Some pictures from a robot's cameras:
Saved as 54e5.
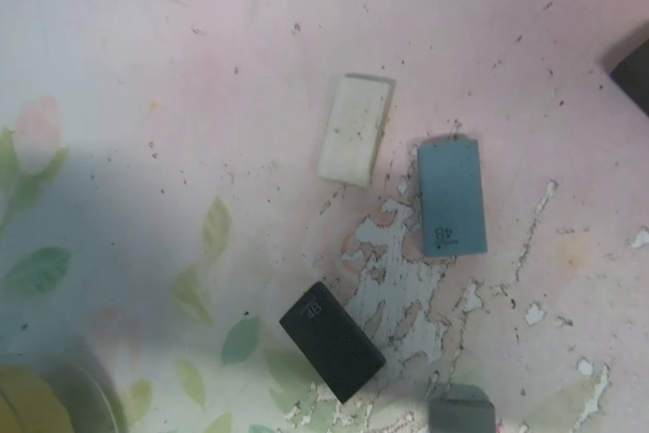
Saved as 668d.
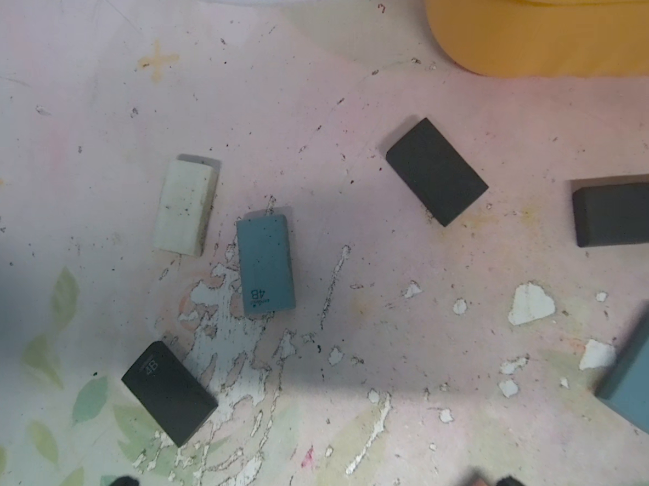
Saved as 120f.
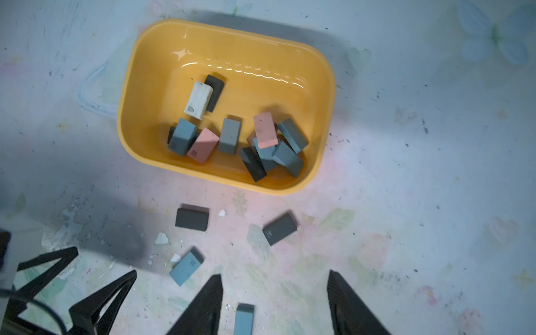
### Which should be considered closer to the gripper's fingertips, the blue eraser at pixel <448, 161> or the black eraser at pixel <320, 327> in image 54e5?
The black eraser

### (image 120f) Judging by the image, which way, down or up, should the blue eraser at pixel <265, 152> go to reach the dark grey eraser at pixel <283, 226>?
Down

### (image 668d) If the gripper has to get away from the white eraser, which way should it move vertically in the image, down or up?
Down

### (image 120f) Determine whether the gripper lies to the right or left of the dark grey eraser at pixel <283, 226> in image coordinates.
Left

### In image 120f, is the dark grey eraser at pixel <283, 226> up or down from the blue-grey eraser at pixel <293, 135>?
Down

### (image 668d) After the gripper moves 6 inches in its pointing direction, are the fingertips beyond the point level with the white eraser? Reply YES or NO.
YES

